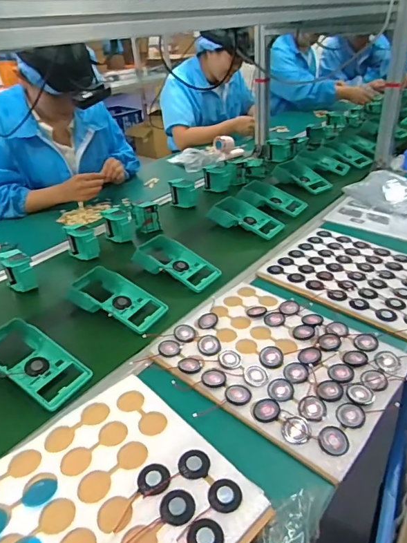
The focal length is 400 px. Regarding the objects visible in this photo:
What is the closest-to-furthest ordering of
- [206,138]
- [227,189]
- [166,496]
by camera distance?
[166,496]
[227,189]
[206,138]

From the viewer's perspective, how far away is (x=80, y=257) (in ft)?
3.137

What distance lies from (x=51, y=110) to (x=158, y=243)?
55.1cm

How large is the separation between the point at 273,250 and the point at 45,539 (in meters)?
0.701

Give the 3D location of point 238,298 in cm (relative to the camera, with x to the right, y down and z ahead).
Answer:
(6.5, 4.9, 74.1)

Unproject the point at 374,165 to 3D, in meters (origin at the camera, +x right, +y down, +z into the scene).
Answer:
(0.562, -0.348, 1.294)

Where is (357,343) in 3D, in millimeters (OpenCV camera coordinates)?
(242, 111, 617)

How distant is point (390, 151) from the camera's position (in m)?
1.280

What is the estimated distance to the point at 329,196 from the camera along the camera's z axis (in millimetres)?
1182

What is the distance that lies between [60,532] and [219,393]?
243 mm

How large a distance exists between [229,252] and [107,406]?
0.637 meters

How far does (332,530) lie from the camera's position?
1033 millimetres

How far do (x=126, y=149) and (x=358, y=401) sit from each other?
123.8 centimetres

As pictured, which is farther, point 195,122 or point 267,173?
point 195,122

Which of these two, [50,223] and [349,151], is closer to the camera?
[50,223]

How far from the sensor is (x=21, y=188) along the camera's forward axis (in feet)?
3.873

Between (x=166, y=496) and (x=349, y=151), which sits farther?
(x=349, y=151)

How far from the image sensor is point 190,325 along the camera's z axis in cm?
67.7

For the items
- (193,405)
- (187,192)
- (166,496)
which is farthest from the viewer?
(187,192)

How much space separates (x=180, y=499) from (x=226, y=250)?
0.738m

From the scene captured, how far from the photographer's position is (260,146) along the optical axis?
1.552m

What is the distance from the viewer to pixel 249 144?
5.830 feet

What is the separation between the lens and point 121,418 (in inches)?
19.21
